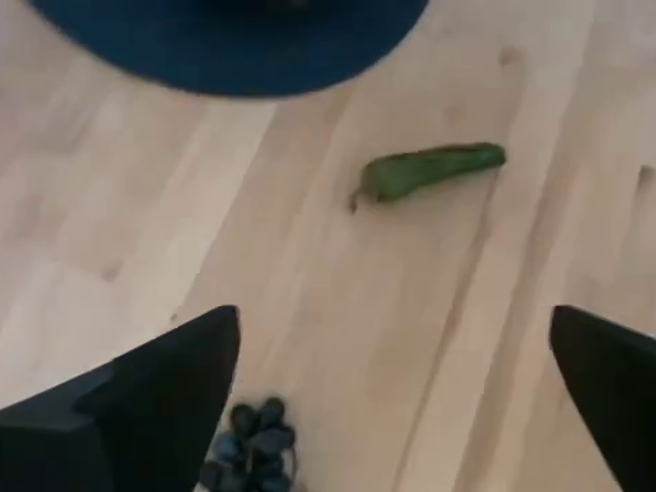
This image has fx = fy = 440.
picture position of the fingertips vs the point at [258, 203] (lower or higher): Lower.
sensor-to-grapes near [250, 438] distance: 28 centimeters.
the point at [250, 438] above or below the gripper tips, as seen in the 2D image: Below.
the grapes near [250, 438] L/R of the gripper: Left.
